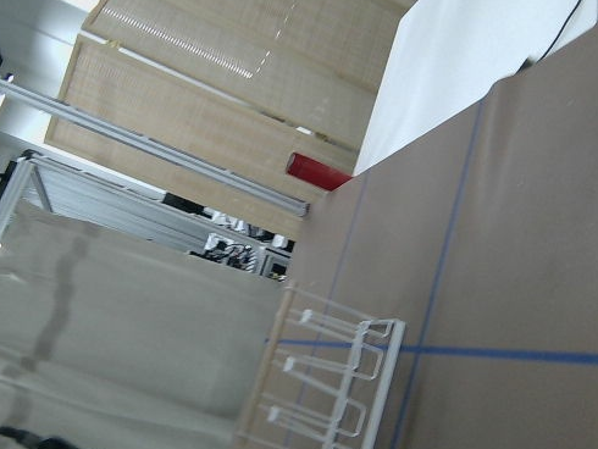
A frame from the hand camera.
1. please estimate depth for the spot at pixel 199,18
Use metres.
1.87 metres.
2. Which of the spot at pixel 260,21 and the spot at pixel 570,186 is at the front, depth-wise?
The spot at pixel 570,186.
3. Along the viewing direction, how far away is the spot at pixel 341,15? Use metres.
2.00 metres.
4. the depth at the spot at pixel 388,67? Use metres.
1.60 metres.
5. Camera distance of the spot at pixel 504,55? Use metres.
0.98 metres.
